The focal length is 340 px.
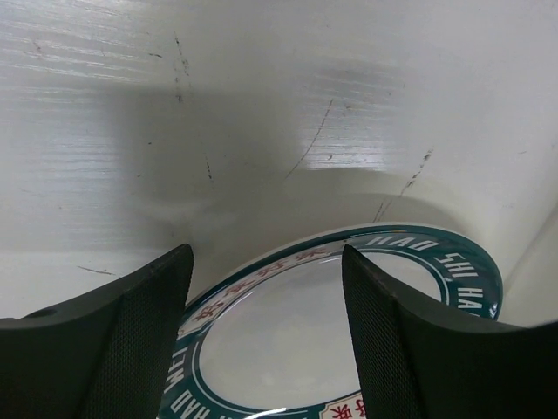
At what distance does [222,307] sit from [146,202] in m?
0.06

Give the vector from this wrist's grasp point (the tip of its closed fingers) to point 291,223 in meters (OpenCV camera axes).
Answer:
(0.012, -0.012, 0.003)

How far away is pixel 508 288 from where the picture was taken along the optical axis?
221 mm

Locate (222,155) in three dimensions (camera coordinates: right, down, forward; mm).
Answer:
(-21, -21, 127)

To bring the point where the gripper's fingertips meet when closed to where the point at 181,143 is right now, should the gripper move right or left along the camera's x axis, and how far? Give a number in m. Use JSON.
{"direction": "left", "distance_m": 0.028}

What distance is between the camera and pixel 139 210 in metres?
0.13

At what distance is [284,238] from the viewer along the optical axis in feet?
0.52

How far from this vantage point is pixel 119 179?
12.3 centimetres

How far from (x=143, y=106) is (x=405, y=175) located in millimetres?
109

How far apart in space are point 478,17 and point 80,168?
147 mm

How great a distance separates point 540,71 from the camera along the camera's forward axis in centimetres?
13.4

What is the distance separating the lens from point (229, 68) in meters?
0.11

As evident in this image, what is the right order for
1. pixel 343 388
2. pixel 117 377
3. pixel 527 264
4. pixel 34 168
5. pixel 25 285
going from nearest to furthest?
pixel 117 377 → pixel 34 168 → pixel 25 285 → pixel 527 264 → pixel 343 388

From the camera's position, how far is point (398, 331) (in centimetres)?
7.7

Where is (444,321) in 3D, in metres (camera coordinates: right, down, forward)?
(0.034, 0.023, 0.071)

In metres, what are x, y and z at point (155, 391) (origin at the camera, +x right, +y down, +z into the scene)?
(-0.038, 0.055, 0.105)

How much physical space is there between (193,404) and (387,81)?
0.668ft

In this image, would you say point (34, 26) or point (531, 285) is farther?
point (531, 285)

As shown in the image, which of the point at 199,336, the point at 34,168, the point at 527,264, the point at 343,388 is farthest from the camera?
the point at 343,388

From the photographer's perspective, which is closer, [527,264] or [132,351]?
[132,351]

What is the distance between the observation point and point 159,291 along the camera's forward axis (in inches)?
4.23

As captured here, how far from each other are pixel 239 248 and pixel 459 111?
4.27 inches

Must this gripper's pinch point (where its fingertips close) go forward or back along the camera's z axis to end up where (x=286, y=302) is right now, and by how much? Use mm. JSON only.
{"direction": "forward", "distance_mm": 26}

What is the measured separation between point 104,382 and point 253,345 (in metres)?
0.12

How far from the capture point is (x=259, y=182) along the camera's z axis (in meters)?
0.14

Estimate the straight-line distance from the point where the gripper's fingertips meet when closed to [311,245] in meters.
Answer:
0.02
